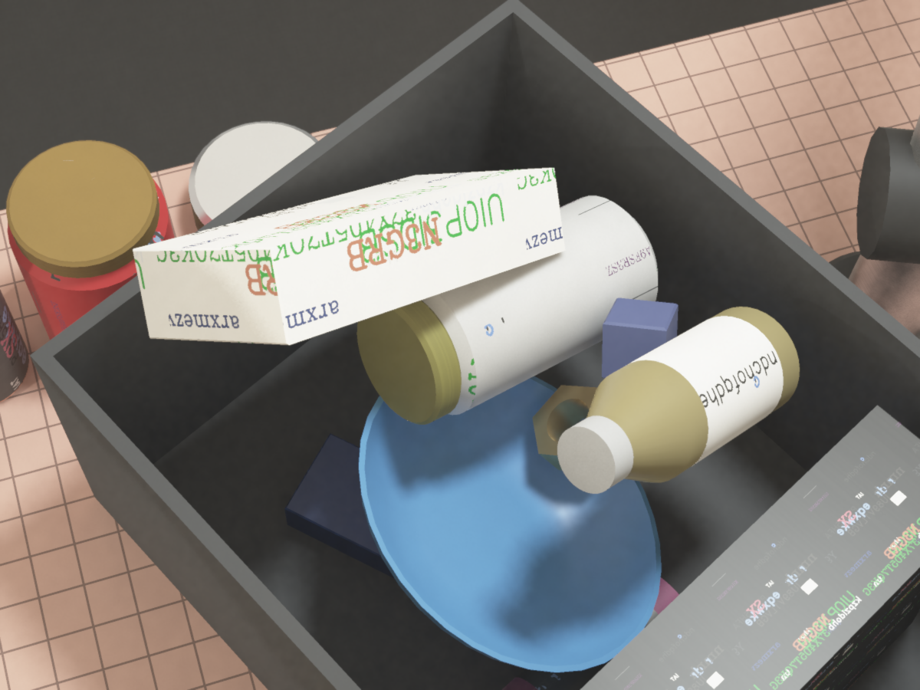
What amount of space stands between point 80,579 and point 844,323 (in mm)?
412

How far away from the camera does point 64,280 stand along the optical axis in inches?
32.23

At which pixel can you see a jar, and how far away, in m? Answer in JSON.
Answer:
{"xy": [82, 226], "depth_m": 0.814}

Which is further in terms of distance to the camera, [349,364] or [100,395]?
[349,364]

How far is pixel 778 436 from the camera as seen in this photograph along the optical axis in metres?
0.892

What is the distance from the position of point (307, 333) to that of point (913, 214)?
303 mm

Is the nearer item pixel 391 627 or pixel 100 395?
pixel 100 395

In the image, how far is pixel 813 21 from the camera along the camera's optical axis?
1037mm

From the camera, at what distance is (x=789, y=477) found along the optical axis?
0.890 m

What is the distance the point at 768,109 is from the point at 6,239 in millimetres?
464

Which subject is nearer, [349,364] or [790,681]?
[790,681]

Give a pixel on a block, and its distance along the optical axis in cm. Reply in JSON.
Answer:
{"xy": [635, 331], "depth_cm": 75.9}

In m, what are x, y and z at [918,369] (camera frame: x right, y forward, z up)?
(0.209, 0.744, -0.011)

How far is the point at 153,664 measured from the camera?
0.836 m

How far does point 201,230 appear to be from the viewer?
757 millimetres

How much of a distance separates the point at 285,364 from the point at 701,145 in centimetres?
28.9

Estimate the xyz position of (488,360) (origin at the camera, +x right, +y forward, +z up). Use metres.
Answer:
(0.013, 0.746, -0.007)

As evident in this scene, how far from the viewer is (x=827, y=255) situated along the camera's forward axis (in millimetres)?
958

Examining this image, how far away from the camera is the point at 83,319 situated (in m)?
0.734
